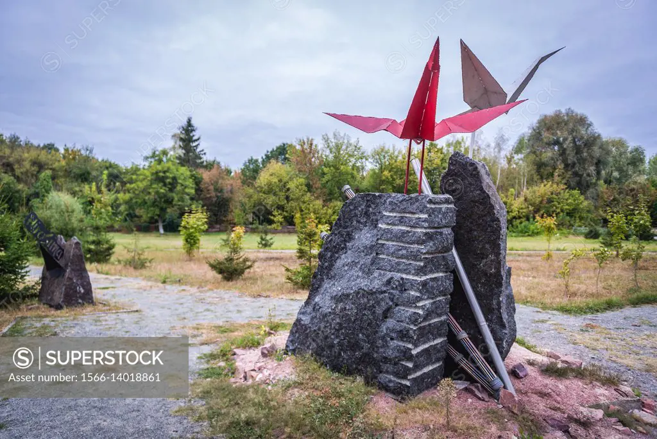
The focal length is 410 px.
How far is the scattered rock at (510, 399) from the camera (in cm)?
375.5
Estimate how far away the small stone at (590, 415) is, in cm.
369.1
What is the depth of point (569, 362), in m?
5.000
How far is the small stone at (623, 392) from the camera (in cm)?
433.6
